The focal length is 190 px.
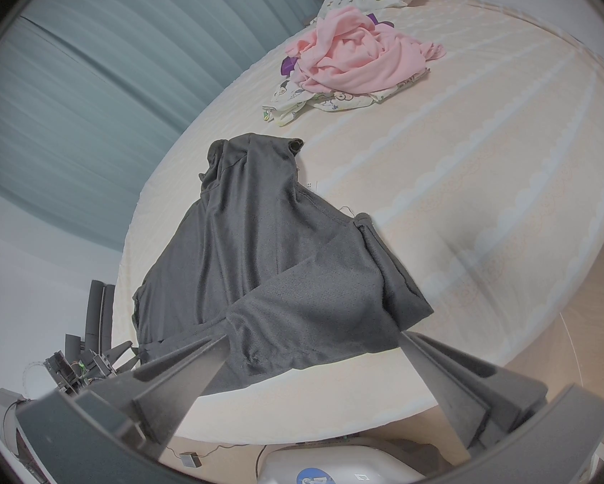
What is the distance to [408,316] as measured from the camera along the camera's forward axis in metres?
0.115

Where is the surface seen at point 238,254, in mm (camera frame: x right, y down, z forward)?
(-84, 17, 241)

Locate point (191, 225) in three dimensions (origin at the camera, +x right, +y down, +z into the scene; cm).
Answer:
(-22.3, -3.4, 34.5)

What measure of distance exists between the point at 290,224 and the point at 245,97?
1.996ft

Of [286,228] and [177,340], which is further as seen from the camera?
[177,340]

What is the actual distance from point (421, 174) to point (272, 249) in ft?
0.576

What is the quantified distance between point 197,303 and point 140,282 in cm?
39.7

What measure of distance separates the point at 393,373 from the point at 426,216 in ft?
0.432

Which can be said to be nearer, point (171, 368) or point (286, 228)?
point (171, 368)

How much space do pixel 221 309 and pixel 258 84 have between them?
27.89 inches

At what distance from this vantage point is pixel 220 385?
180 mm

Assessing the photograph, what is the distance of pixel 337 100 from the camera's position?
226 millimetres

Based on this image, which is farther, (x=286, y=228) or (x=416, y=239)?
(x=286, y=228)

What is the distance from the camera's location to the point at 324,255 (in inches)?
6.50

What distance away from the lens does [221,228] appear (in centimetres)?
27.6

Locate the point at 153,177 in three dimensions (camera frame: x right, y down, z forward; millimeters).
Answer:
(-953, -414, 971)

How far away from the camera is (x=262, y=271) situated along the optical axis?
208mm

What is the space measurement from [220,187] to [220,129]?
13.88 inches

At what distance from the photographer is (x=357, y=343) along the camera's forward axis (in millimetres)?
129

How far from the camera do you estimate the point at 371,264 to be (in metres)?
0.140

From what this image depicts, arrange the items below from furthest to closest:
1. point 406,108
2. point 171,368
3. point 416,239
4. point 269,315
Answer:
1. point 406,108
2. point 269,315
3. point 416,239
4. point 171,368

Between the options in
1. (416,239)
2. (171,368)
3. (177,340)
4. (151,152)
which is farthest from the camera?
(151,152)

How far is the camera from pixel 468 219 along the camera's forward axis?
0.121 m
